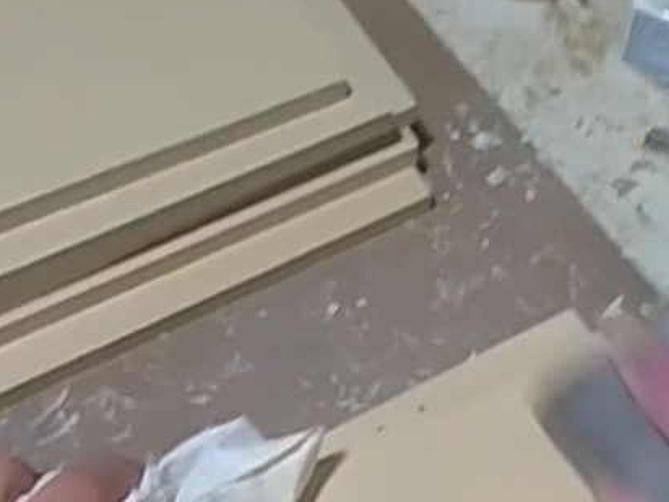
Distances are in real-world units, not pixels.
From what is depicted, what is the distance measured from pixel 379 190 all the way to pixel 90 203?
5.45 inches

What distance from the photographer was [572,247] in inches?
20.14

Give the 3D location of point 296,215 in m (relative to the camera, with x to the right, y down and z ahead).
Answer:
(-0.018, -0.017, 0.509)

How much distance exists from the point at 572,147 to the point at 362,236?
0.135 metres

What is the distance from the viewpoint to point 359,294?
1.663 ft

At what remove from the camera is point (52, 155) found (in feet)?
1.891

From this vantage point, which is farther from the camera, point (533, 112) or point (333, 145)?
point (533, 112)

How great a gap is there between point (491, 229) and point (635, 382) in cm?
21.0

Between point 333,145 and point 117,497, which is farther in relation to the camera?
point 333,145

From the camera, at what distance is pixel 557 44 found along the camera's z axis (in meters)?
0.607

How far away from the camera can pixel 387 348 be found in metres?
0.492

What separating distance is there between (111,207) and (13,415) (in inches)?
4.14

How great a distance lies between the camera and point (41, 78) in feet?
1.828

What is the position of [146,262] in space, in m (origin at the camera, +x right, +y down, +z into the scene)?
(-0.086, 0.005, 0.491)

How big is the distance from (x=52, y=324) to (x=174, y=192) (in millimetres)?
82

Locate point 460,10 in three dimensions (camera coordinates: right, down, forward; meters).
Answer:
(0.076, -0.145, 0.621)

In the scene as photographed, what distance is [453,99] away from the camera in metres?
0.567

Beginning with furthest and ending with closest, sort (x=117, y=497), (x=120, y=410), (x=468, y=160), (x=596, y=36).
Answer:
1. (x=596, y=36)
2. (x=468, y=160)
3. (x=120, y=410)
4. (x=117, y=497)

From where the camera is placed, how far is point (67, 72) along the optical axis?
0.556 m

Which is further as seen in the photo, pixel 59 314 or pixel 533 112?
pixel 533 112

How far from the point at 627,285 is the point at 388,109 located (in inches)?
5.76

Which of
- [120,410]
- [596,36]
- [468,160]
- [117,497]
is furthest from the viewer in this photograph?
[596,36]

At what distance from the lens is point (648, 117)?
57.3 cm
